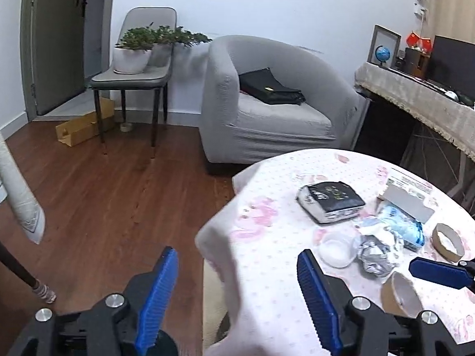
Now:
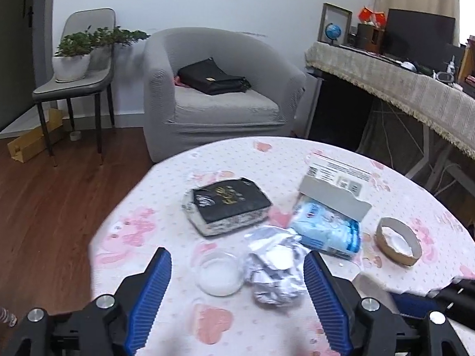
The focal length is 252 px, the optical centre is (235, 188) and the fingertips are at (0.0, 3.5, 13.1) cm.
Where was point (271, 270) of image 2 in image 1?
[382, 246]
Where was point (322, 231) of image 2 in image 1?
[401, 227]
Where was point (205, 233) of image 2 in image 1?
[321, 221]
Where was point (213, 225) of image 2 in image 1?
[329, 214]
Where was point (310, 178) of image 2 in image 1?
[393, 186]
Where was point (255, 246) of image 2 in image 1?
[364, 231]
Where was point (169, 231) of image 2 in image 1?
[290, 217]
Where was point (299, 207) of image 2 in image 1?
[382, 208]
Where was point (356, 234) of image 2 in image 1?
[422, 232]
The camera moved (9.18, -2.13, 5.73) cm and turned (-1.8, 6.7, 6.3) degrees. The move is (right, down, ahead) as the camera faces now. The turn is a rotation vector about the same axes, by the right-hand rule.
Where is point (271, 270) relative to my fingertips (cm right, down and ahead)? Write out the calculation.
In image 1: (382, 246)
Lens distortion: too large to triangulate
Depth ≈ 15.8 cm
Right of the camera ≈ 2.3 cm
Down from the camera ≈ 5.4 cm
From the fingertips = (right, down, depth) - fingertips = (2.3, 5.4, 15.8) - (0.0, 3.5, 13.1) = (2.3, 1.9, 2.7) cm
Between the fingers? no
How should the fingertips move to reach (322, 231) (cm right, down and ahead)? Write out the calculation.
In image 1: (401, 227)
Lens distortion: too large to triangulate
Depth ≈ 21.8 cm
Right of the camera ≈ 7.9 cm
Down from the camera ≈ 3.9 cm
From the fingertips = (right, down, depth) - fingertips = (7.9, 3.9, 21.8) - (0.0, 3.5, 13.1) = (7.9, 0.4, 8.7) cm
Between the fingers? no
